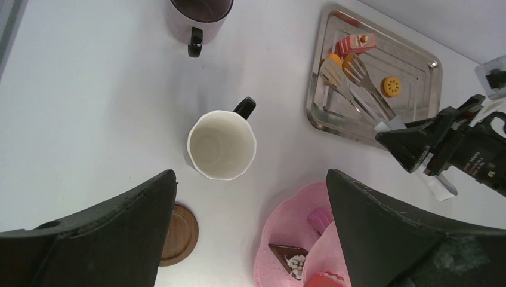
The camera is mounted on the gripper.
**Question:** In gripper-forward terms, how far away is the tan coaster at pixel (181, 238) from the tips?
**Answer:** Roughly 0.054 m ahead of the tips.

**Question:** Give me the side offset to the tan coaster, measured from the fingertips.
**Answer:** About 0.107 m left.

